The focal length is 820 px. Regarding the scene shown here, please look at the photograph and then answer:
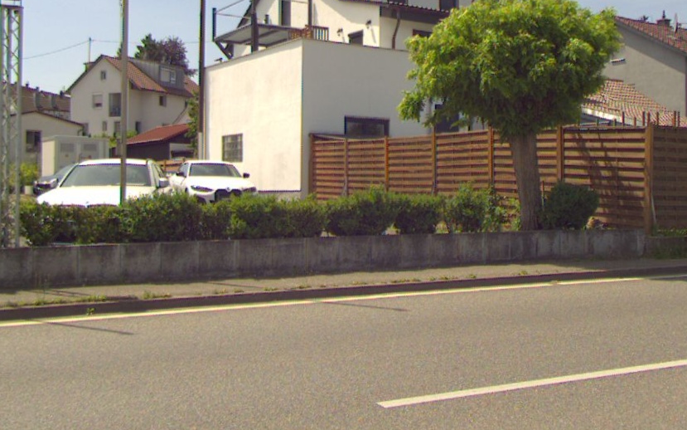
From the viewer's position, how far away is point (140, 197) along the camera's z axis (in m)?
10.3

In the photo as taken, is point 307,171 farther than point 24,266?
Yes

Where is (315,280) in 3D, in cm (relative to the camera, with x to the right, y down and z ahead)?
(-34, 74, 964)

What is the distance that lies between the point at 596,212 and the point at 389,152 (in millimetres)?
6393

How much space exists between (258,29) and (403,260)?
71.6 ft

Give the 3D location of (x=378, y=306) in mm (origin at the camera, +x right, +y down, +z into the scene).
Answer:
(359, 916, 8620)

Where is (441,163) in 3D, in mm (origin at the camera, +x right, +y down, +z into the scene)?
(2186, -1123, 18426)

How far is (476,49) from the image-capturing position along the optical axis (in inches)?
501

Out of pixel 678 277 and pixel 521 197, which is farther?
pixel 521 197

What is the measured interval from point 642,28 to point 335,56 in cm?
2626

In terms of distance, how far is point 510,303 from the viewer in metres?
9.20

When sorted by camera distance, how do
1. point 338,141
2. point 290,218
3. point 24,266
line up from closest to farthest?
point 24,266
point 290,218
point 338,141

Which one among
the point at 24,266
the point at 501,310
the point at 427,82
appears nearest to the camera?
the point at 501,310

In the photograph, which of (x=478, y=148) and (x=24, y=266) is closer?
(x=24, y=266)

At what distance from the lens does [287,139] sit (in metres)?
23.9

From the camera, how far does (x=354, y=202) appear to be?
11.7 metres

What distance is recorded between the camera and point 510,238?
1285 centimetres

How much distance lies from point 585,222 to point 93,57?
7204 cm

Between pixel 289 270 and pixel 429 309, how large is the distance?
106 inches

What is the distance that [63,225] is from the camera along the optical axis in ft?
32.3

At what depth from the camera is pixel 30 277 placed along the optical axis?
9.32 metres

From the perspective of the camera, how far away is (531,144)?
16056mm

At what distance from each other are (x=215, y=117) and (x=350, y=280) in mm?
19243
